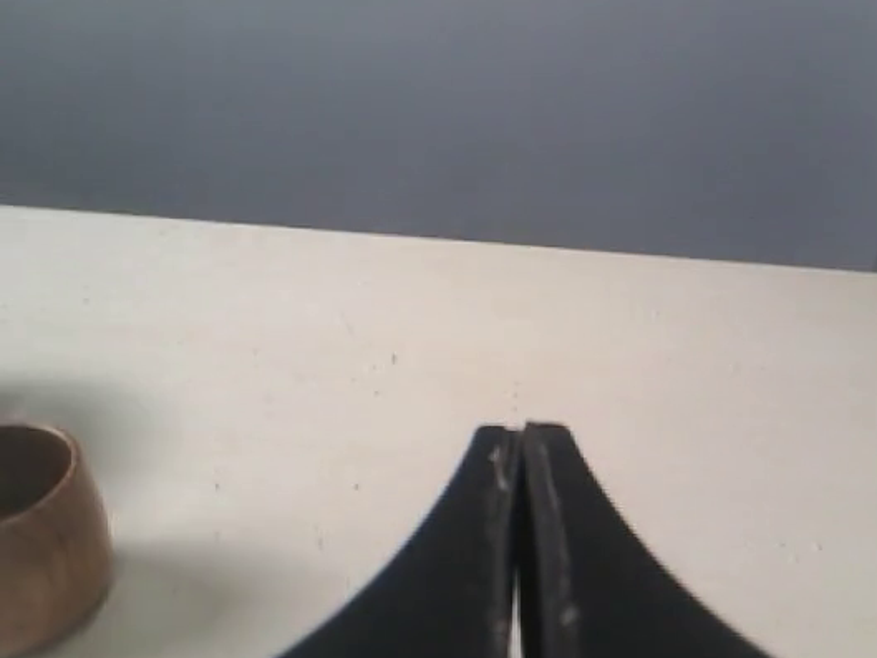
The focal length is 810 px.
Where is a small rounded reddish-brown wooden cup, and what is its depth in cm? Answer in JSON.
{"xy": [57, 559], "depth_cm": 31.4}
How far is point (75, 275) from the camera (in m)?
0.595
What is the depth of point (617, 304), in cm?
61.8
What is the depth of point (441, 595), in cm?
7.3
